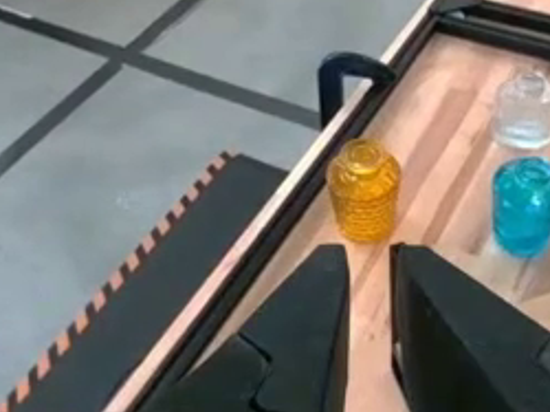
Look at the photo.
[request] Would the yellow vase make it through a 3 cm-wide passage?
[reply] no
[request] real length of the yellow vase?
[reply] Approximately 11 cm.
